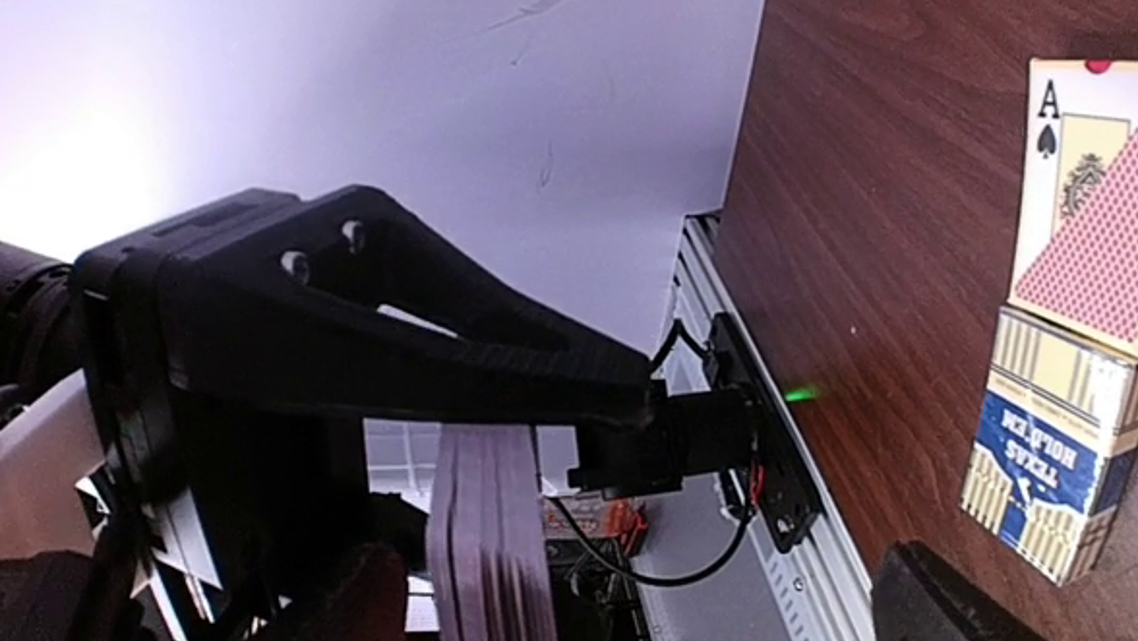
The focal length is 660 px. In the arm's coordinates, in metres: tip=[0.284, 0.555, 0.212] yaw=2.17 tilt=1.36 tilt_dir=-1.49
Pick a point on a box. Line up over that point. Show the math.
Box: at (1065, 413)
Spot straight below the gripper: (639, 591)
Gap right in the picture ~ -0.060 m (measured parallel to the ground, though from here the point appears right of the landing spot)
Gap up in the picture ~ 0.001 m
Picture right, in the arm's axes = (cos(yaw), sin(yaw)) = (cos(2.17), sin(2.17)) = (-0.564, 0.826)
Picture up, in the arm's axes = (-sin(yaw), cos(yaw)) = (-0.826, -0.564)
Move = gap right * picture right + gap up * picture up = -0.060 * (-0.564, 0.826) + 0.001 * (-0.826, -0.564) = (0.033, -0.050) m
Target = tip + move = (0.284, 0.555) + (0.033, -0.050) = (0.317, 0.505) m
Distance to move = sqrt(0.033**2 + (-0.050)**2) = 0.060 m
Lined up to begin with (within 0.02 m)? 0.060 >= 0.02, so no
